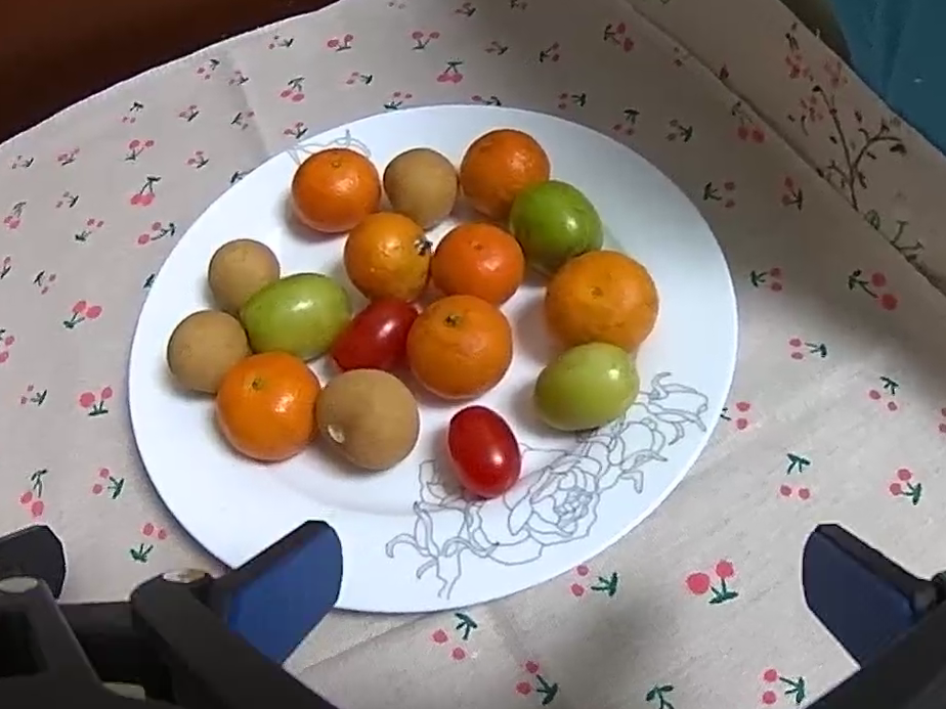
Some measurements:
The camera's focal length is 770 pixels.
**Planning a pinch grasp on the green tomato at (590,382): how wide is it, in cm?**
3.0 centimetres

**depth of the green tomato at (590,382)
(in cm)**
21.4 centimetres

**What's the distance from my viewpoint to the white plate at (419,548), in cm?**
20.1 centimetres

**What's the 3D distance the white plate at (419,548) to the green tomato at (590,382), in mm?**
66 millimetres

